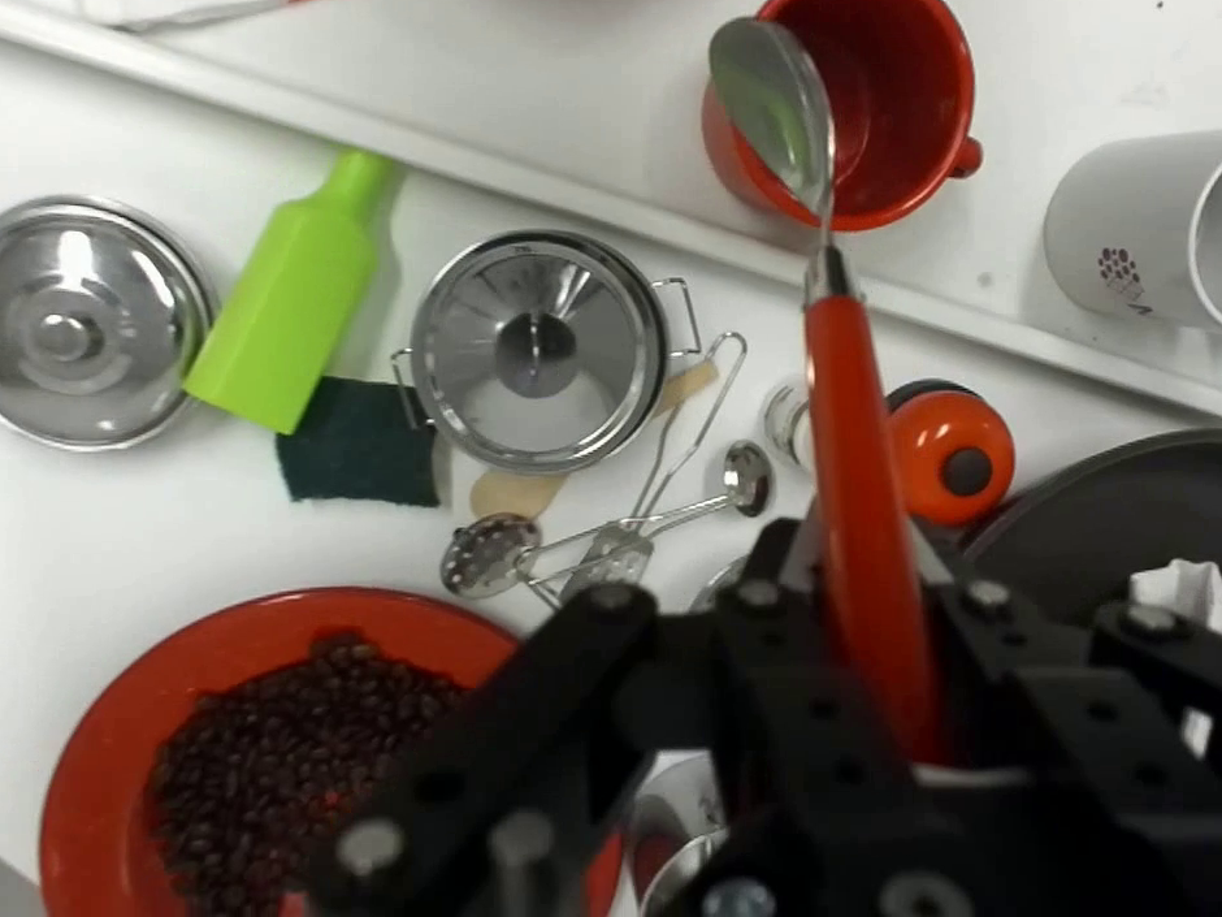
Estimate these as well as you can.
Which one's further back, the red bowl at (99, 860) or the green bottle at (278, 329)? red bowl
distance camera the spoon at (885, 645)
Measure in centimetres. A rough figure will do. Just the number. 12
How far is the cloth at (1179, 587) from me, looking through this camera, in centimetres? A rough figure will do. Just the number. 48
